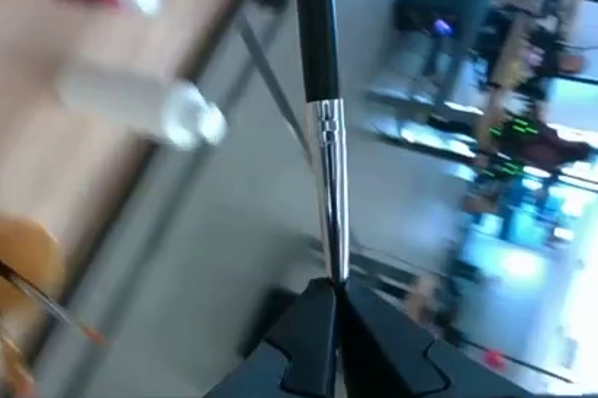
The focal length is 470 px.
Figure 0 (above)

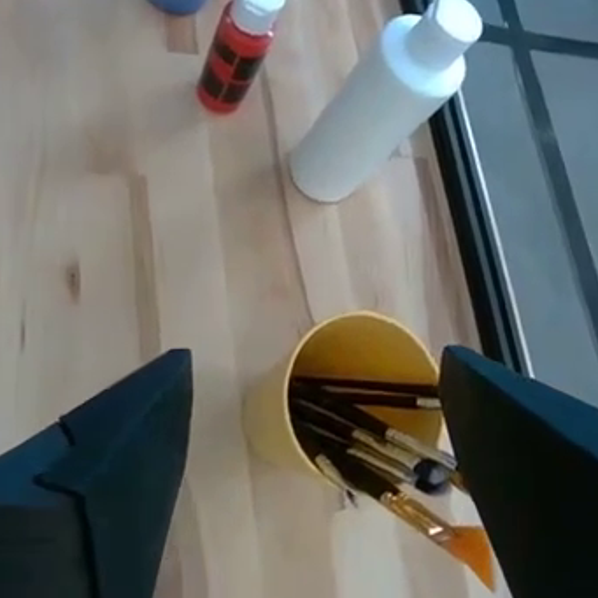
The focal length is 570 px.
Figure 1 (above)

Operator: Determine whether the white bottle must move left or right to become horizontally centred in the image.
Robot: left
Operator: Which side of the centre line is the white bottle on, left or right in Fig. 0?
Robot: left
